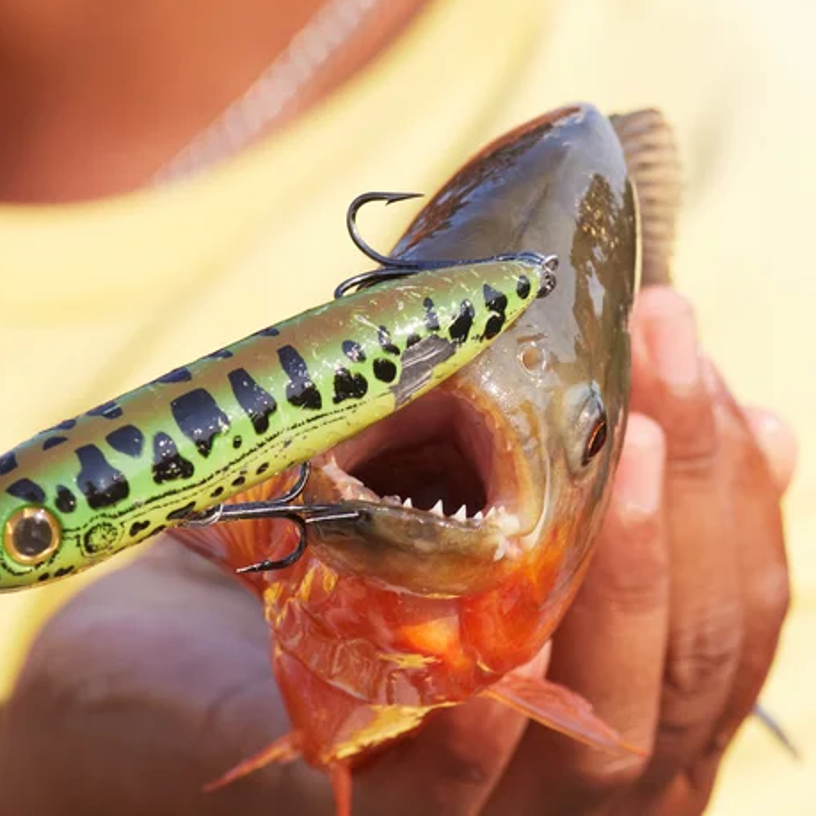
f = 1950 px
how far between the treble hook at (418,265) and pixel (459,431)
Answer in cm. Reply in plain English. Roughly 3.0cm.
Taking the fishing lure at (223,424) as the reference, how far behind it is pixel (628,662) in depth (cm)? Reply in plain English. Pixel (628,662) is 15.6cm farther back.
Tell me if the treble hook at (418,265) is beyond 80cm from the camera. no
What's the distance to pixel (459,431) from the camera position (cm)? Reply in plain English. Maybe 33.9cm.
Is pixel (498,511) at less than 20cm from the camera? no
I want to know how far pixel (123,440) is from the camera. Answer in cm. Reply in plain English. 30.0cm from the camera.
